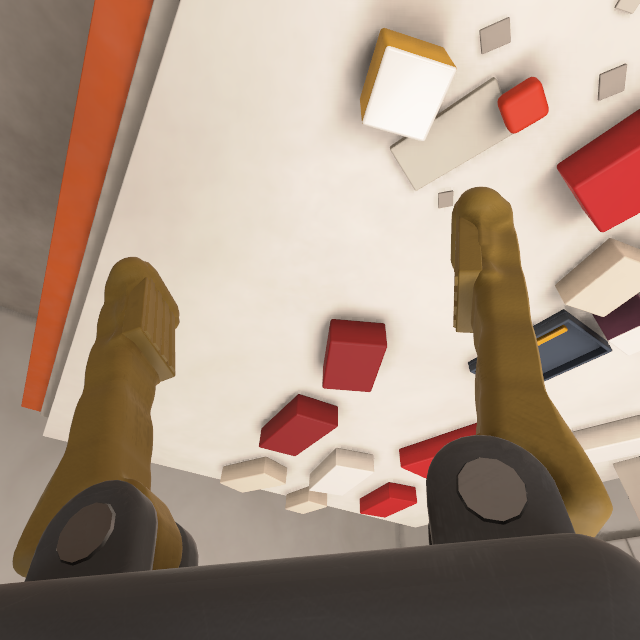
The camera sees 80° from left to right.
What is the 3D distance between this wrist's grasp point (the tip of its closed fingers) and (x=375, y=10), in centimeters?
30.4

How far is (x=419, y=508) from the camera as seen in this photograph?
1377 millimetres

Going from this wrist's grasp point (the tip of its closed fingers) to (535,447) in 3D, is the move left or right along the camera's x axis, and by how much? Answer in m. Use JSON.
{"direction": "right", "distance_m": 0.040}

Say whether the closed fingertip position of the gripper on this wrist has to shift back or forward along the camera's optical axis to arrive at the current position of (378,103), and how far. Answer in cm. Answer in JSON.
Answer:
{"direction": "forward", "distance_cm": 18.1}

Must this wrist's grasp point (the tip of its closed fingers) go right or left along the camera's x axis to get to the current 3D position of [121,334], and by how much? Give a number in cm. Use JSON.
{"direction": "left", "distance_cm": 4.8}

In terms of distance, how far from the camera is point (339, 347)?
1.921 feet

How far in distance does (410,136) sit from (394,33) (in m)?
0.082

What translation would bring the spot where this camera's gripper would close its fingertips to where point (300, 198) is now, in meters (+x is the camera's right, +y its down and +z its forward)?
(-0.017, -0.123, 0.317)

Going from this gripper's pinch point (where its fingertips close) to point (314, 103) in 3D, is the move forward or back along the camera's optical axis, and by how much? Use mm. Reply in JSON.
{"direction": "forward", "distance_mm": 238}

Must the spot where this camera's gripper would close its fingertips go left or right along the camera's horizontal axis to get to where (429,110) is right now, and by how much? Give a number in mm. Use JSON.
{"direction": "right", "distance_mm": 98}

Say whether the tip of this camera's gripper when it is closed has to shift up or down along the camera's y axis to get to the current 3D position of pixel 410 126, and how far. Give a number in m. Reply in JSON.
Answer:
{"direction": "up", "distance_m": 0.146}

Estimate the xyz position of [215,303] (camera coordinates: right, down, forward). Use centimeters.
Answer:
(-16.5, -2.6, 59.5)

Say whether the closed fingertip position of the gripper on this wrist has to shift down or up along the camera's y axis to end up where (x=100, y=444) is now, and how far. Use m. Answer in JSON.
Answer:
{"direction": "down", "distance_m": 0.048}

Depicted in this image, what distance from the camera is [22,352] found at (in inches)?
73.39

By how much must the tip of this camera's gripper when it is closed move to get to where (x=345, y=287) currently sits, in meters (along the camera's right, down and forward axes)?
(0.044, -0.026, 0.424)

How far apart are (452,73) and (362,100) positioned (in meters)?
0.082

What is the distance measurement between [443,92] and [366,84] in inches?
2.88

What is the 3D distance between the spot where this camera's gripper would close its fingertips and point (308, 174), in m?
0.327

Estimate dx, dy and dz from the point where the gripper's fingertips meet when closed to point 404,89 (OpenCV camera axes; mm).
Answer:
(75, -165, 172)

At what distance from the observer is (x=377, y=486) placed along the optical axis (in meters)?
1.214
